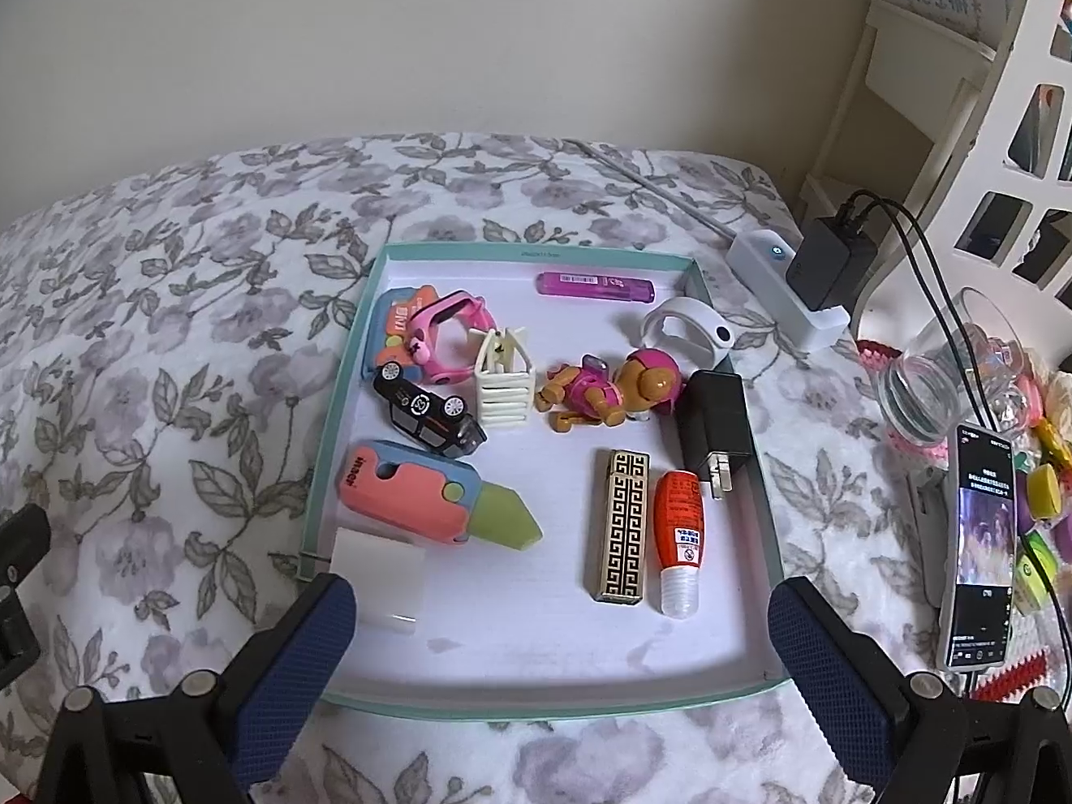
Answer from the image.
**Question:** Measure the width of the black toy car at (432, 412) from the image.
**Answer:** 2.7 cm.

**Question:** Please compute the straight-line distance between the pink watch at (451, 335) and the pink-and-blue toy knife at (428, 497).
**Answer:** 12.7 cm.

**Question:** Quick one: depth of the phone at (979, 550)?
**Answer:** 22.7 cm.

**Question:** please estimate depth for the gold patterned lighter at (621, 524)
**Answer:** 24.3 cm.

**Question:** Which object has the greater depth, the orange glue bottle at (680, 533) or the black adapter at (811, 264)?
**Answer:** The black adapter.

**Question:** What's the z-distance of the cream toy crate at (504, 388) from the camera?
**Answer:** 25.4 cm.

